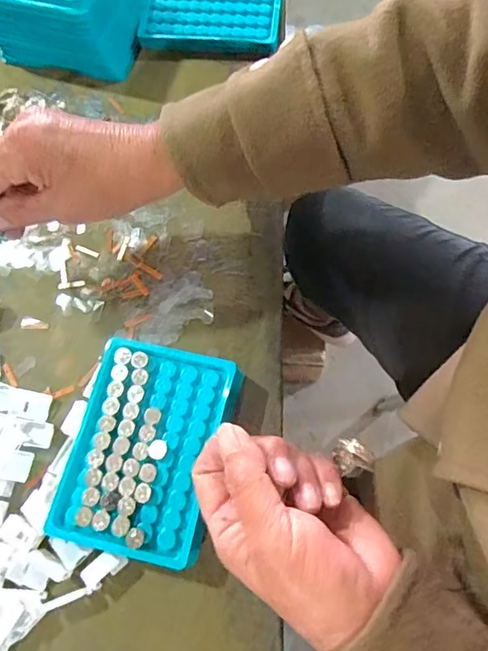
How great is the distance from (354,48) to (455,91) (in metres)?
0.063

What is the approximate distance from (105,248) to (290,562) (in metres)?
0.288

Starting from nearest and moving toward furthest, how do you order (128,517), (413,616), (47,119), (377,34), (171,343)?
(413,616) → (377,34) → (47,119) → (128,517) → (171,343)

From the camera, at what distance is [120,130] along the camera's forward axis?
0.306m

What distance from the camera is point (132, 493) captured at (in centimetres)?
32.7

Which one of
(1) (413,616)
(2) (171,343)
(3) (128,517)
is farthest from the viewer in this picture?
(2) (171,343)

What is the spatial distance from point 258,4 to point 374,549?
476mm

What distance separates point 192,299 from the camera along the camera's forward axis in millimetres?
395

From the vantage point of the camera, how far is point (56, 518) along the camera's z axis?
332 mm

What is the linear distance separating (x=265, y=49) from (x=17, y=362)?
0.354 metres

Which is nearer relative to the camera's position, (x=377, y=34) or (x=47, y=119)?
(x=377, y=34)

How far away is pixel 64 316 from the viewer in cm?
40.3

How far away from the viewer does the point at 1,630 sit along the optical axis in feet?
1.059

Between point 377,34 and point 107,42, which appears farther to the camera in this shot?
point 107,42

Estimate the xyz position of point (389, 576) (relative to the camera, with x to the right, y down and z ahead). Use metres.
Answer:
(0.070, 0.119, 0.237)

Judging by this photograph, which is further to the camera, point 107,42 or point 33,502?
point 107,42

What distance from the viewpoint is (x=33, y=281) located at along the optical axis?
41.3 centimetres

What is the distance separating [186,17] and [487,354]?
1.376 ft

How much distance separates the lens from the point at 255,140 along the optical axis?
28.8 cm

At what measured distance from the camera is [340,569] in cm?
22.9

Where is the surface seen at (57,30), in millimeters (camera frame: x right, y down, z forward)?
(-159, -253, 423)

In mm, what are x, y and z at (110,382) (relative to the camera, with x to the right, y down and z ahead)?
(-91, 38, 351)

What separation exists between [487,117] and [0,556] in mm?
405
